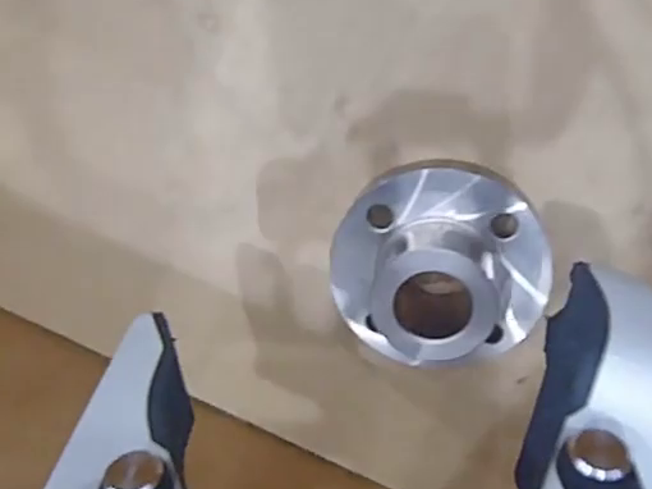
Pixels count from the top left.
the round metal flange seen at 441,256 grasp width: 5.6 centimetres
